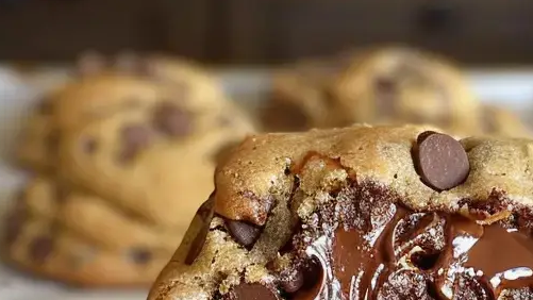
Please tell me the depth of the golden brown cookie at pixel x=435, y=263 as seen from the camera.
About 0.275 meters.
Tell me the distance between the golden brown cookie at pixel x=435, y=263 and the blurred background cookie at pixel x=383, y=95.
Around 0.206 meters, point to point.
